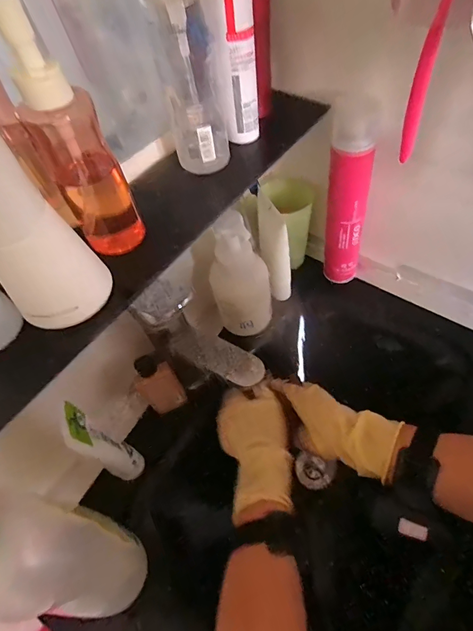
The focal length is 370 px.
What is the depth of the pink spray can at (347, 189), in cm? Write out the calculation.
Endpoints: (354, 97), (343, 284)
Actual span ≈ 24.6 cm
Apparent span = √((354 - 343)² + (284 - 97)²) = 187 px
Depth = focal length · actual span / apparent span = 370 · 24.6 / 187 = 48.7 cm
